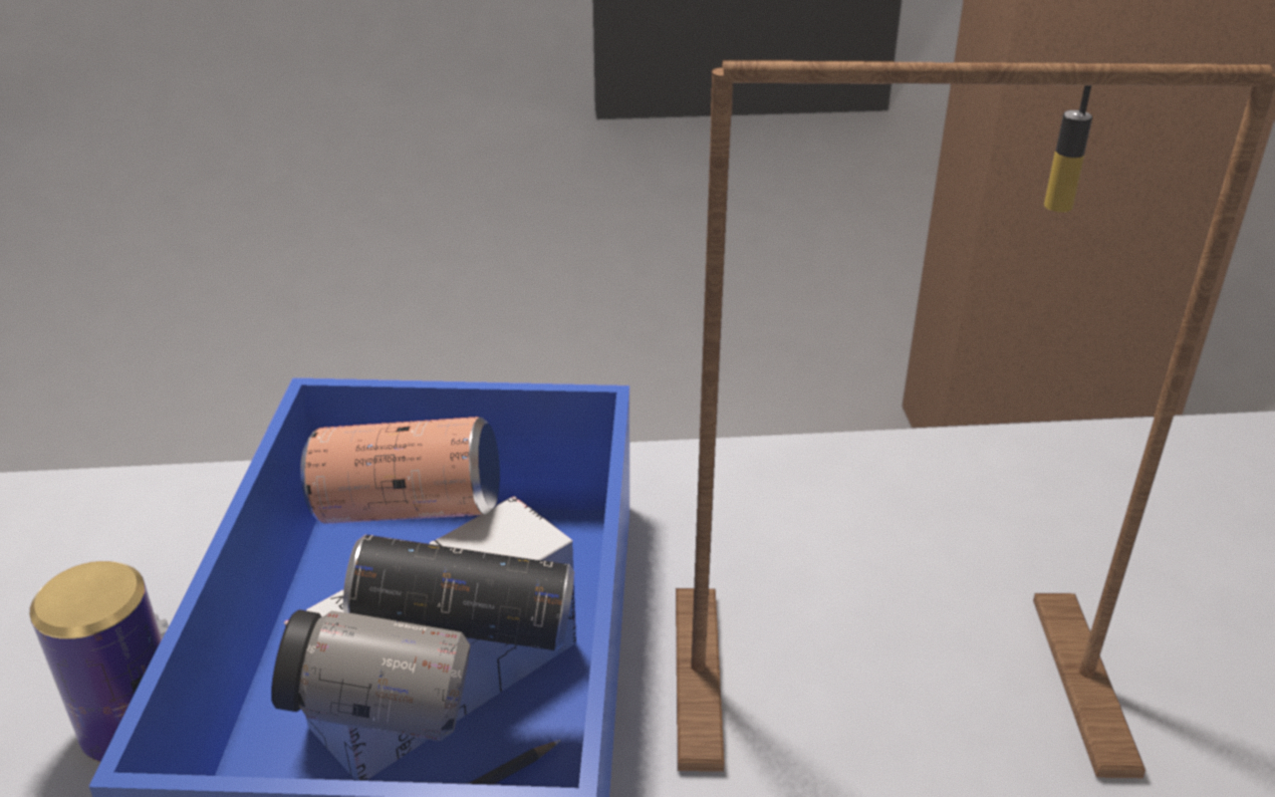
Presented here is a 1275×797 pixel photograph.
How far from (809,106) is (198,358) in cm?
199.6

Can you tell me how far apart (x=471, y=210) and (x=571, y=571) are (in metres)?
2.484

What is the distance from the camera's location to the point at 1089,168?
1.874m

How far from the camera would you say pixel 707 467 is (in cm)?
72.8

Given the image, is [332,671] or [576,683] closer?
[332,671]

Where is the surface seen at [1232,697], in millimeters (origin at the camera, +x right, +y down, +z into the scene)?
(406, 204, 825)

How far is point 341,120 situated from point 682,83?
1.030m

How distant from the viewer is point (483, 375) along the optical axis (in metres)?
2.482

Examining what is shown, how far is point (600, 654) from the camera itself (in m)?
0.695

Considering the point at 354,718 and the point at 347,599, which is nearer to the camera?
the point at 354,718

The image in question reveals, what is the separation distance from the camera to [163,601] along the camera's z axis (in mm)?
901

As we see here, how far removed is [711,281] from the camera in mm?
656

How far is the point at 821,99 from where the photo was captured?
3650 mm

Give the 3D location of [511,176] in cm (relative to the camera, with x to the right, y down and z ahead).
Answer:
(-34.3, -60.4, 329.2)

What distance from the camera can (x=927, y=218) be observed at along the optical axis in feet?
10.111

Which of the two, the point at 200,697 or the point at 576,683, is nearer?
the point at 200,697

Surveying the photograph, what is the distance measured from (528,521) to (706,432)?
0.171 m
